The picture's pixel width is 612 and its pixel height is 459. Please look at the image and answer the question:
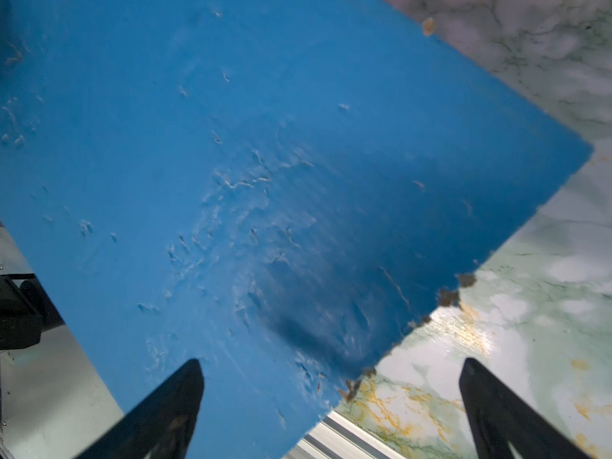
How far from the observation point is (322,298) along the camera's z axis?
0.102 meters

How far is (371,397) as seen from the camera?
0.746 feet

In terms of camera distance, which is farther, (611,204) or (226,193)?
(611,204)

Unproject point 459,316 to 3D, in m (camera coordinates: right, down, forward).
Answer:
(0.113, 0.060, 0.190)

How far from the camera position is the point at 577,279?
157 mm

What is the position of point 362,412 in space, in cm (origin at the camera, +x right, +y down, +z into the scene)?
(5.0, 14.9, 23.3)

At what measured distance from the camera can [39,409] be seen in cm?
52.2

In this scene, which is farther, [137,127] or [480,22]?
[480,22]

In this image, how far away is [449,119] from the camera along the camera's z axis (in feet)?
0.274

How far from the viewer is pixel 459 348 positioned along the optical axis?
192 mm

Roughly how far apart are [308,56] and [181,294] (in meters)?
0.116

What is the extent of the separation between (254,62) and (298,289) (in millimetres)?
87

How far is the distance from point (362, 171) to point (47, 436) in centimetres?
74.1

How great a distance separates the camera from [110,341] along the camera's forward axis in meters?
0.165

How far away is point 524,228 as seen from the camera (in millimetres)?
165

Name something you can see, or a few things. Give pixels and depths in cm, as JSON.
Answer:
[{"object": "lid", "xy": [217, 154], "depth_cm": 11.9}]

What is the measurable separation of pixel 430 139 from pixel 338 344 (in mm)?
76
